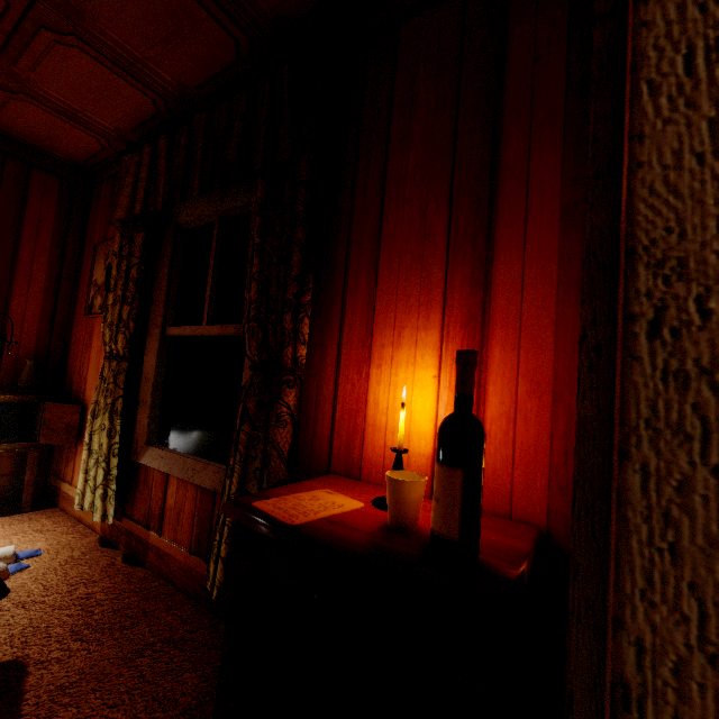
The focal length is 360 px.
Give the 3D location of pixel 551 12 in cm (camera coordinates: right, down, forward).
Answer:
(65, -118, 122)

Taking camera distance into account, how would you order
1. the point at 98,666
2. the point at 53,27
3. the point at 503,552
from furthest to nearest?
1. the point at 53,27
2. the point at 98,666
3. the point at 503,552

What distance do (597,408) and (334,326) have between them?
3.73 feet

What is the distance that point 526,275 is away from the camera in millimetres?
1173

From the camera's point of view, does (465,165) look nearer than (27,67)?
Yes

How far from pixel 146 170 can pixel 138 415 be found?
1.55 metres

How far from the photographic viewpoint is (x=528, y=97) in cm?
123

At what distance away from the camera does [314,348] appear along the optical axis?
163cm

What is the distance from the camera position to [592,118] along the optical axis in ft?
2.11

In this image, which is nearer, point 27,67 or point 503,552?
point 503,552

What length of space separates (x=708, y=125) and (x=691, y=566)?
1.71 ft

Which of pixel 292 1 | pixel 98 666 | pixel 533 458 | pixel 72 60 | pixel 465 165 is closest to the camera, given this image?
pixel 533 458

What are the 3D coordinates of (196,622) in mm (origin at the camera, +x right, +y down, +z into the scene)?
(-783, 1262, 1722)

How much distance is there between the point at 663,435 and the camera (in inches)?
16.9

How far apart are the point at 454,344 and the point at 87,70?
2.72 m

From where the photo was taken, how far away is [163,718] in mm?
1235

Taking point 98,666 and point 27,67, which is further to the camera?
point 27,67

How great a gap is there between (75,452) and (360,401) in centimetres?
272

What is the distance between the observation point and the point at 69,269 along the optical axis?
325 centimetres

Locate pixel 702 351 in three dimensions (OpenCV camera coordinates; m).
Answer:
(0.40, -0.01, 0.42)

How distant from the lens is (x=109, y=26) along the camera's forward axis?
6.09 feet

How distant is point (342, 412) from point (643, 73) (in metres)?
1.28

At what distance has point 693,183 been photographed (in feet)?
1.44
